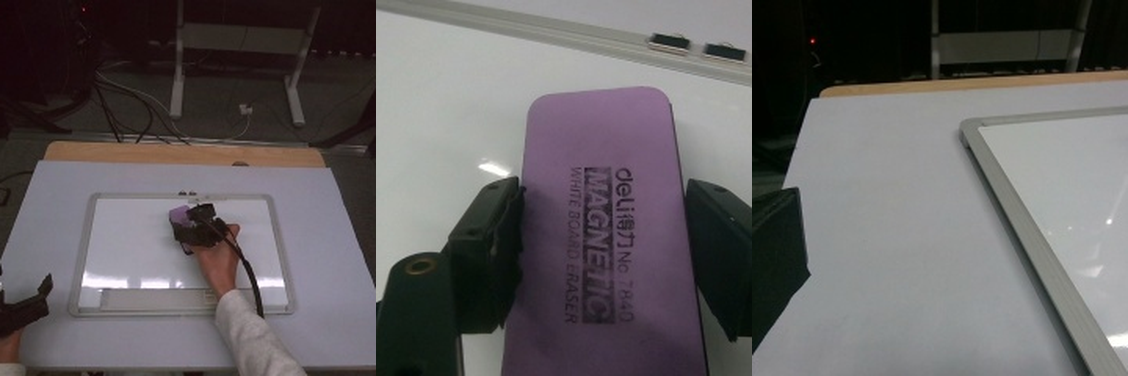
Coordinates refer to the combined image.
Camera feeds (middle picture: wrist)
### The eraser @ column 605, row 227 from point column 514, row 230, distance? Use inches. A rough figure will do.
Straight line: 1 inch.

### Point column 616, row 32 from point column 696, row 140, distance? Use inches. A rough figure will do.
Straight line: 3 inches.

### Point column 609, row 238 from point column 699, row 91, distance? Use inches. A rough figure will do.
Straight line: 4 inches.

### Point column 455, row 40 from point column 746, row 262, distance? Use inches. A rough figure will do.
Straight line: 7 inches.

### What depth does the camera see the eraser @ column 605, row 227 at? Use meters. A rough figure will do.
That's 0.09 meters.

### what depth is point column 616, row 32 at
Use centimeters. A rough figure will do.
The camera is 17 centimeters from point column 616, row 32.

